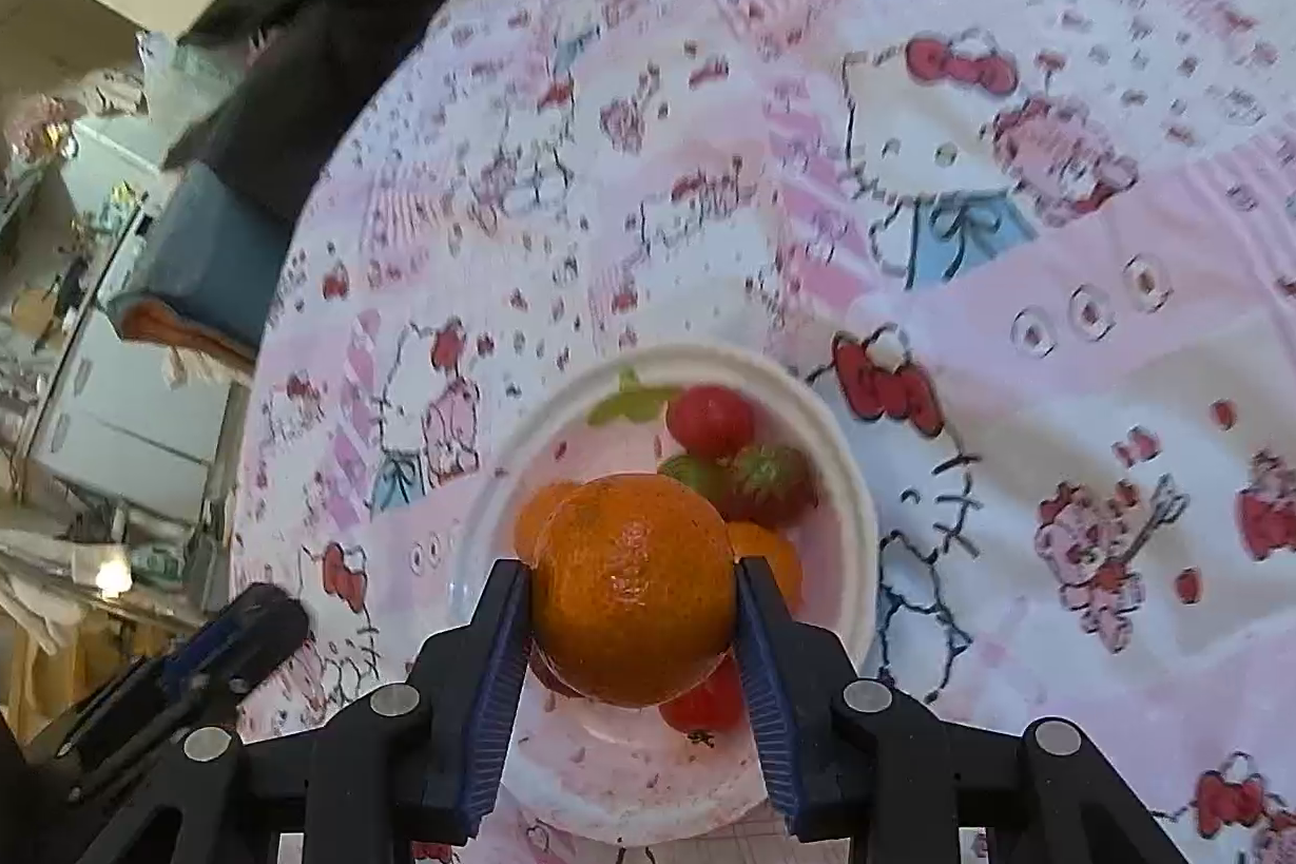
Query: Let me know whether the large orange exceeds 2 cm in width. Reply YES or NO.
Result: YES
Query: Figure out whether the white plate or the large orange is nearer the camera. Tell me briefly.
Result: The large orange, I think.
